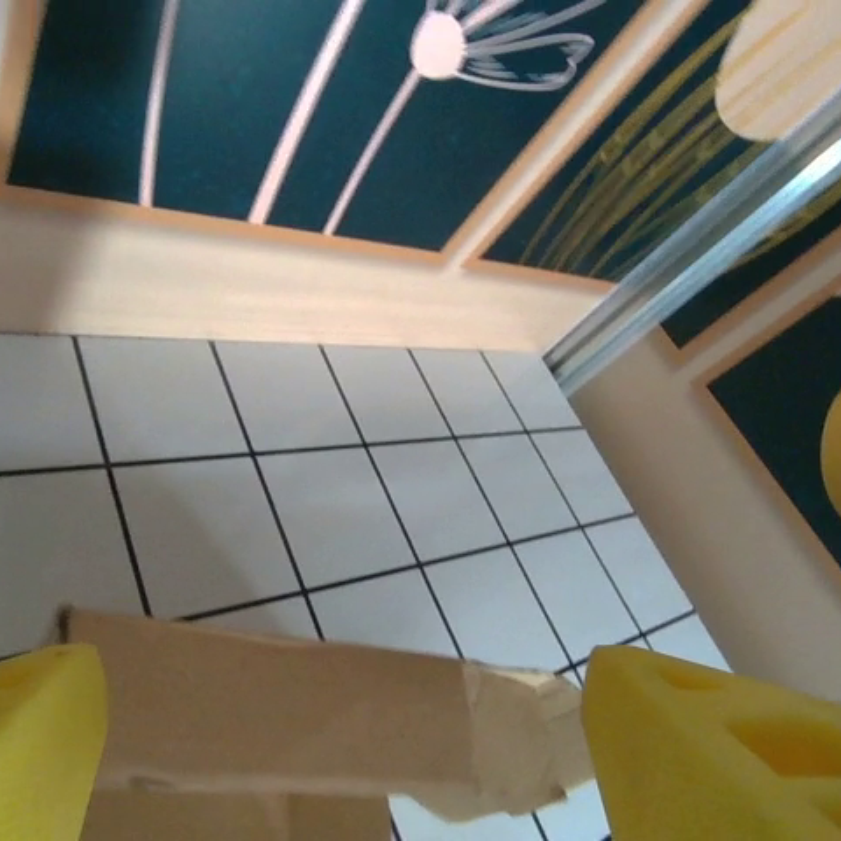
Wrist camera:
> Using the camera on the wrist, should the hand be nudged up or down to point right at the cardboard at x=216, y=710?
down
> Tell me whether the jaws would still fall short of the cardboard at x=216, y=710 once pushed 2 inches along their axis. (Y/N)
Y.
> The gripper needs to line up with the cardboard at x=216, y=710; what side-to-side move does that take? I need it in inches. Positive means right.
-1.4
